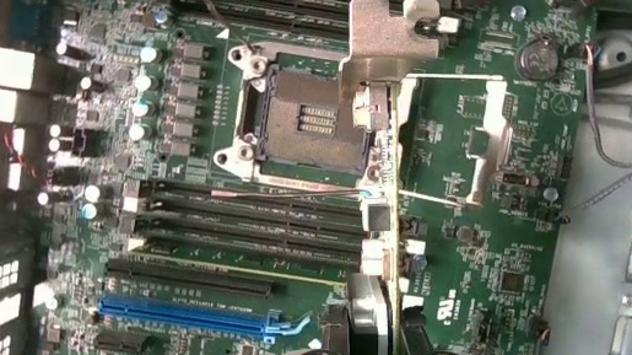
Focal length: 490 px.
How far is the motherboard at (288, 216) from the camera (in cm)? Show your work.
True size ~ 27.4 cm
Endpoints: (45, 180), (552, 256)
Size in pixels = sqrt((552 - 45)**2 + (256 - 180)**2) = 513 px
Distance from the camera = focal length * true size / size in pixels = 490 * 27.4 / 513 = 26.2 cm
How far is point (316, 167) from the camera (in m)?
0.263
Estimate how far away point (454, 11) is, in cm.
25.3
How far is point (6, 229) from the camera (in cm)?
25.4
